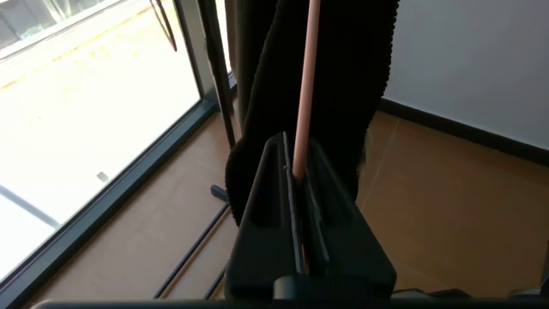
What depth does the camera see the spot at pixel (x=454, y=209) at, in centimeters? Roughly is fine.
=> 120 cm
What depth does the camera see the spot at pixel (x=464, y=30) at, in centimeters? Roughly is fine.
=> 107 cm
What depth does the camera see the spot at pixel (x=133, y=268) at, in centimeters? Roughly is fine.
=> 110 cm
What depth does the camera see the spot at pixel (x=168, y=120) at, in centimeters? Roughly is fine.
=> 155 cm
What depth does the camera see the spot at pixel (x=456, y=247) at, in centimeters? Roughly is fine.
=> 111 cm
What depth does the camera see the spot at pixel (x=168, y=190) at, in centimeters? Roughly is fine.
=> 132 cm
distance camera the spot at pixel (x=530, y=274)
Use centimeters. Roughly is fine.
=> 104 cm
